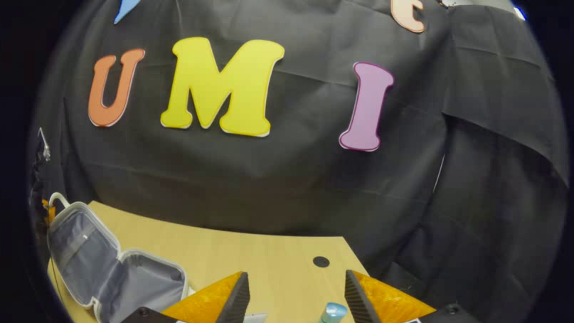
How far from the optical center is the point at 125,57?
0.59 metres

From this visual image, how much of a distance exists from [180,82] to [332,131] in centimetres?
50.4

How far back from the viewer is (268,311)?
435mm

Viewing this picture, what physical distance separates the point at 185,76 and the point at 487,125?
1.04 metres

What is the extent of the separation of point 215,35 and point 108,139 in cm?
53.2

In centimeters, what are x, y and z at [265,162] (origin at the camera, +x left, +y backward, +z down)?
(6.5, -71.5, 0.2)

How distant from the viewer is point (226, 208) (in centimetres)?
74.3

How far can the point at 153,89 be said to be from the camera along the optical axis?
0.62 m

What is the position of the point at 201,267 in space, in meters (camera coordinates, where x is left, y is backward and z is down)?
(0.239, -0.548, 0.319)

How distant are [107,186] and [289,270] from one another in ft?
2.40

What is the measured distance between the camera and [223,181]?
71.9 centimetres

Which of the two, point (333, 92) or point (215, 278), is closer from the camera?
point (215, 278)

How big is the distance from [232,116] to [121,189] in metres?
0.50

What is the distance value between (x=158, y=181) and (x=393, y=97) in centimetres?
85.1

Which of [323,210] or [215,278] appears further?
[323,210]

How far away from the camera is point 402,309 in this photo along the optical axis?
7.9 cm

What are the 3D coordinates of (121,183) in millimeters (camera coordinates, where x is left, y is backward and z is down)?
(587, -677, 63)

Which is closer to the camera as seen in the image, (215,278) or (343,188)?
(215,278)

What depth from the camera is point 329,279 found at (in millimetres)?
581

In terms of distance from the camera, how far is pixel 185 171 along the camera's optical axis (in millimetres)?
696

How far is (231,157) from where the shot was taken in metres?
0.70
